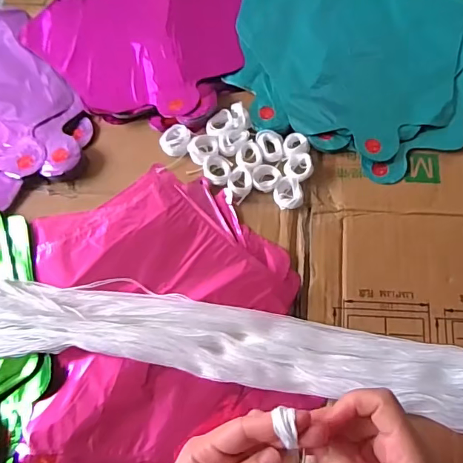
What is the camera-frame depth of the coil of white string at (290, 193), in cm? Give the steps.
Edges: (287, 176), (287, 210)
Physical size across the line of sight ≈ 3.1 cm
Size in the image = 210 - 176 = 34 px
Focal length ≈ 460 px
Distance = focal length · physical size / size in the image = 460 · 3.1 / 34 = 41.9 cm
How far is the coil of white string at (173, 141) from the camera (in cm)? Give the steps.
Edges: (175, 124), (175, 157)
Physical size across the line of sight ≈ 3.3 cm
Size in the image = 157 - 124 = 33 px
Distance = focal length · physical size / size in the image = 460 · 3.3 / 33 = 46.0 cm
